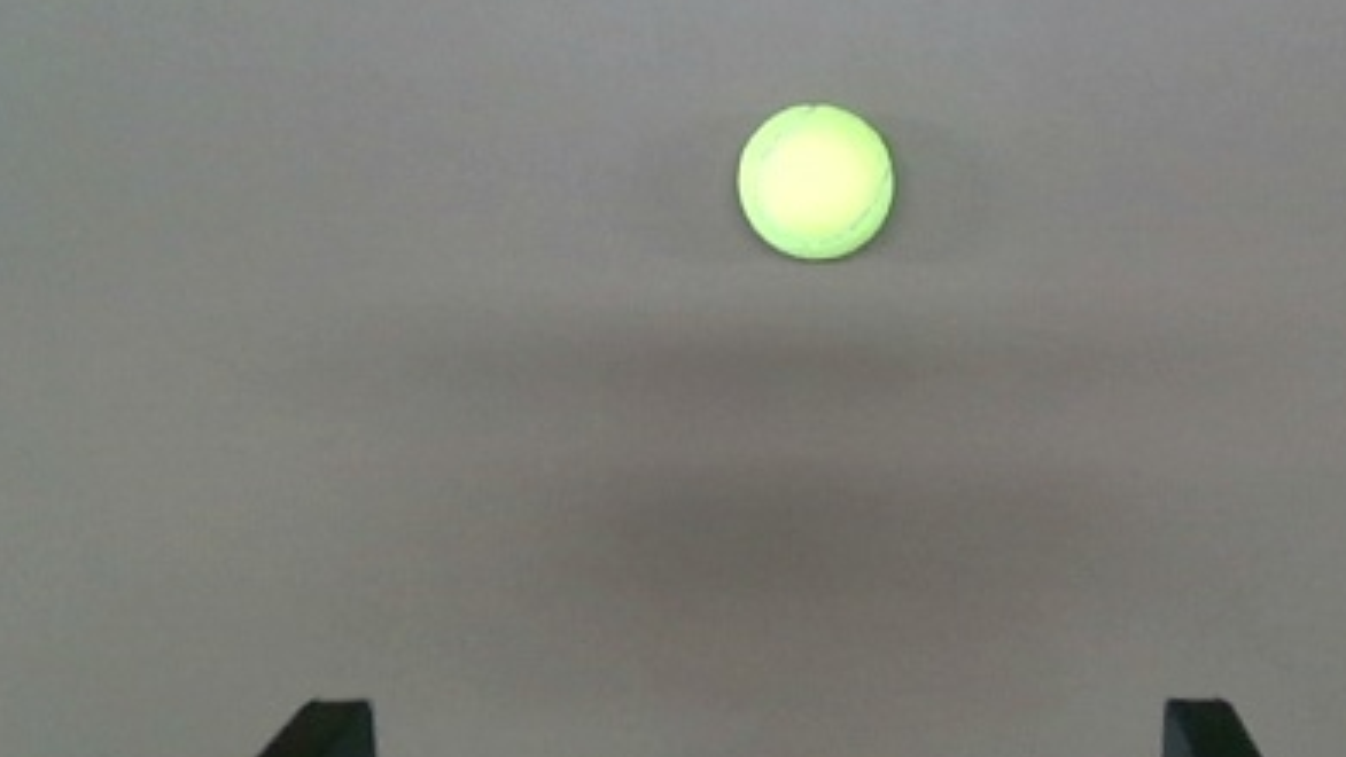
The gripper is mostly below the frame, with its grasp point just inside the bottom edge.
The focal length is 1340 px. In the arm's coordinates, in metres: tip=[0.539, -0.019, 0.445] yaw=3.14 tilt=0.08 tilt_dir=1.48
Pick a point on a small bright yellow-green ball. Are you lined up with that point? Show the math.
Small bright yellow-green ball: pixel (814, 180)
Where the gripper would land: (839, 206)
Offset right in the image ≈ -0.010 m
Offset up in the image ≈ 0.011 m
Image right, in the arm's axes = (cos(yaw), sin(yaw)) = (cos(3.14), sin(3.14)) = (-1.000, 0.002)
Image up, in the arm's axes = (-sin(yaw), cos(yaw)) = (-0.002, -1.000)
Move = offset right · image right + offset up · image up = -0.010 · (-1.000, 0.002) + 0.011 · (-0.002, -1.000) = (0.010, -0.011) m
Goal = tip + move = (0.539, -0.019) + (0.010, -0.011) = (0.549, -0.030) m
Distance to move = √(0.010² + (-0.011)²) = 0.015 m
Lined up (within 0.02 m)? 0.015 < 0.02, so yes
